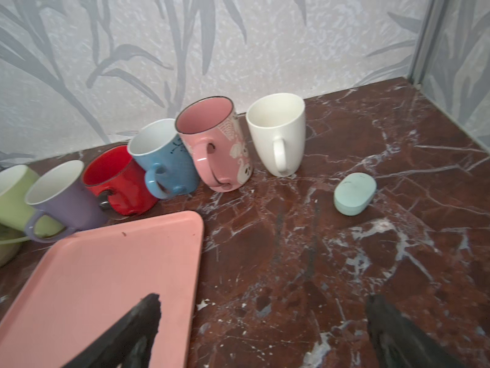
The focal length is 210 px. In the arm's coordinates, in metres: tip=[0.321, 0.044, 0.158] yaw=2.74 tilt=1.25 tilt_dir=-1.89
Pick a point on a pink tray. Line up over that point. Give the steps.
Pink tray: pixel (103, 267)
Going straight down, the gripper lands at: (292, 354)
Error right in the image: about -0.265 m
Error up in the image: about 0.103 m
Image right, in the arm's axes = (cos(yaw), sin(yaw)) = (cos(2.74), sin(2.74)) = (-0.920, 0.391)
Image up, in the arm's axes = (-sin(yaw), cos(yaw)) = (-0.391, -0.920)
Move = error right * image right + error up * image up = -0.265 * (-0.920, 0.391) + 0.103 * (-0.391, -0.920) = (0.204, -0.198) m
Goal = tip + move = (0.321, 0.044) + (0.204, -0.198) = (0.525, -0.154) m
Length of the move = sqrt(0.204^2 + (-0.198)^2) = 0.284 m
Lined up before the move (within 0.02 m)? 0.284 >= 0.02, so no
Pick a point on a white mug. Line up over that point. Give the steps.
White mug: pixel (275, 115)
Going straight down, the gripper lands at: (292, 354)
Error right in the image: about 0.012 m, after correcting for the viewing angle (in raw pixels, the point is left of the landing spot)
Error up in the image: about 0.268 m
Image right, in the arm's axes = (cos(yaw), sin(yaw)) = (cos(2.74), sin(2.74)) = (-0.920, 0.391)
Image up, in the arm's axes = (-sin(yaw), cos(yaw)) = (-0.391, -0.920)
Move = error right * image right + error up * image up = 0.012 * (-0.920, 0.391) + 0.268 * (-0.391, -0.920) = (-0.116, -0.242) m
Goal = tip + move = (0.321, 0.044) + (-0.116, -0.242) = (0.205, -0.198) m
Length of the move = sqrt((-0.116)^2 + (-0.242)^2) = 0.268 m
Lined up before the move (within 0.02 m)? 0.268 >= 0.02, so no
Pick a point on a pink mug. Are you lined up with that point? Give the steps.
Pink mug: pixel (214, 151)
Going straight down, the gripper lands at: (292, 354)
Error right in the image: about -0.073 m
Error up in the image: about 0.194 m
Image right, in the arm's axes = (cos(yaw), sin(yaw)) = (cos(2.74), sin(2.74)) = (-0.920, 0.391)
Image up, in the arm's axes = (-sin(yaw), cos(yaw)) = (-0.391, -0.920)
Move = error right * image right + error up * image up = -0.073 * (-0.920, 0.391) + 0.194 * (-0.391, -0.920) = (-0.009, -0.207) m
Goal = tip + move = (0.321, 0.044) + (-0.009, -0.207) = (0.312, -0.163) m
Length of the move = sqrt((-0.009)^2 + (-0.207)^2) = 0.207 m
Lined up (within 0.02 m)? 0.207 >= 0.02, so no
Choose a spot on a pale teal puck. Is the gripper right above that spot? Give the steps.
Pale teal puck: pixel (355, 190)
Going straight down, the gripper lands at: (292, 354)
Error right in the image: about 0.101 m
Error up in the image: about 0.151 m
Image right, in the arm's axes = (cos(yaw), sin(yaw)) = (cos(2.74), sin(2.74)) = (-0.920, 0.391)
Image up, in the arm's axes = (-sin(yaw), cos(yaw)) = (-0.391, -0.920)
Move = error right * image right + error up * image up = 0.101 * (-0.920, 0.391) + 0.151 * (-0.391, -0.920) = (-0.152, -0.099) m
Goal = tip + move = (0.321, 0.044) + (-0.152, -0.099) = (0.169, -0.055) m
Length of the move = sqrt((-0.152)^2 + (-0.099)^2) = 0.181 m
Lined up (within 0.02 m)? 0.181 >= 0.02, so no
